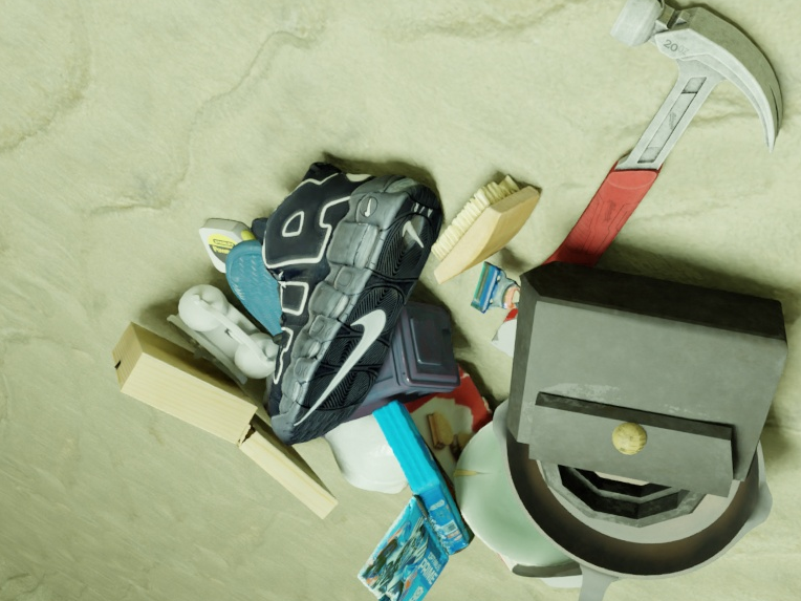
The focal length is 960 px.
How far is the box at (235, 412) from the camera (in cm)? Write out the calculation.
Edges: (113, 359), (336, 501)
True span ≈ 29.4 cm
Apparent span = √((336 - 113)² + (501 - 359)²) = 264 px
Depth = focal length × true span / apparent span = 960 × 29.4 / 264 = 106.9 cm
